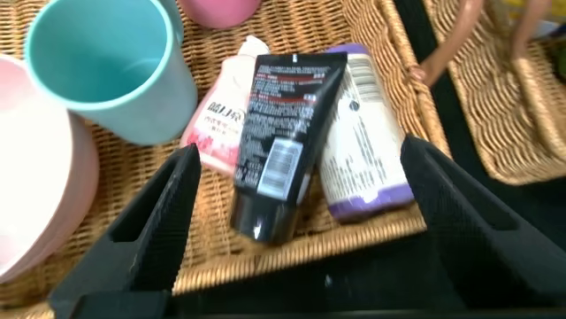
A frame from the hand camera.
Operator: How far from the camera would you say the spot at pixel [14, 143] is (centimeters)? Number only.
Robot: 21.6
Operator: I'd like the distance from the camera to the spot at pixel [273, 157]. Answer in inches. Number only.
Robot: 6.7
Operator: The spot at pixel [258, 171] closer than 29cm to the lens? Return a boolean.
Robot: True
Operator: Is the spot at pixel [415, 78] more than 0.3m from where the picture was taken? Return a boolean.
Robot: False
